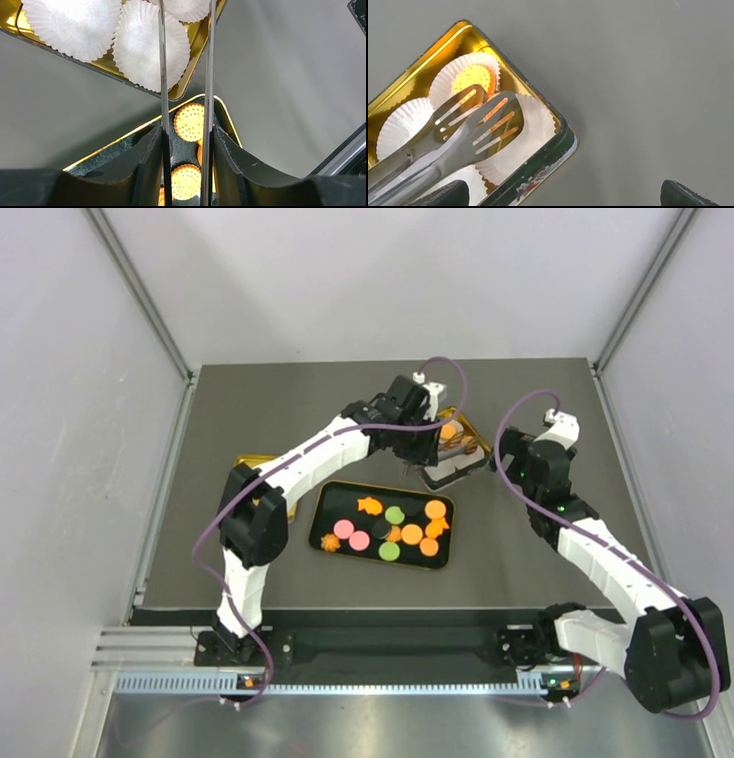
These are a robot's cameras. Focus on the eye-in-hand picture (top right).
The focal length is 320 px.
Query: Identify whether the orange cookie at (464, 76) is left or right of the gripper in the image.
Result: Left, I think.
Query: Please report the distance between the lens and the orange cookie at (464, 76). (Unit: centimetres)
Result: 34.6 centimetres, roughly.
